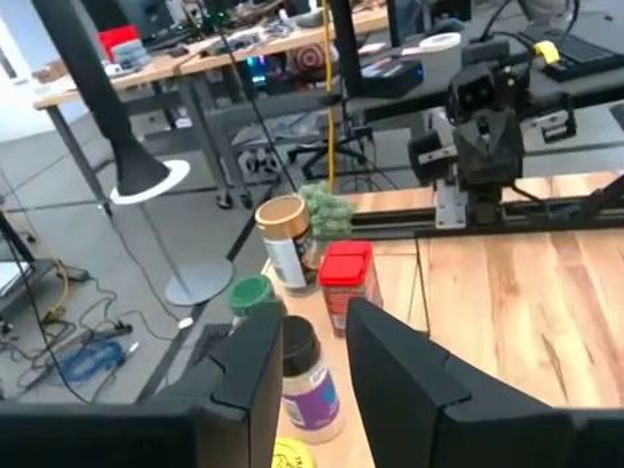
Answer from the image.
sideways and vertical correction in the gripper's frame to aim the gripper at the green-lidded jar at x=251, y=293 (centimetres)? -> left by 3.7cm, down by 11.8cm
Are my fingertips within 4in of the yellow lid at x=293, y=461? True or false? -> false
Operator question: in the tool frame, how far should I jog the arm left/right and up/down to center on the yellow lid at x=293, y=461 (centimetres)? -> left by 0.3cm, down by 14.5cm
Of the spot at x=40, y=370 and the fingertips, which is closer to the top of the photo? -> the fingertips
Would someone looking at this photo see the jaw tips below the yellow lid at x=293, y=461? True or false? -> false
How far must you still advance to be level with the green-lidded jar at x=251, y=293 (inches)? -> approximately 10.0in
